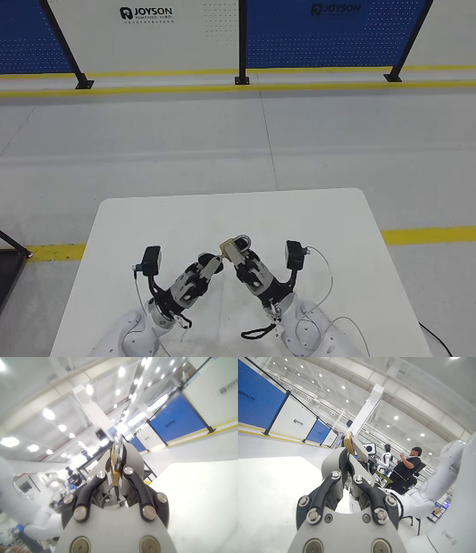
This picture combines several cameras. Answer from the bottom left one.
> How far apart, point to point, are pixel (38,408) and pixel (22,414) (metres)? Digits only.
0.51
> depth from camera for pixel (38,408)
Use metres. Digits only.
2.50
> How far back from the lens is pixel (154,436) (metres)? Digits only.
3.38
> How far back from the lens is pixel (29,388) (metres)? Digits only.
2.38
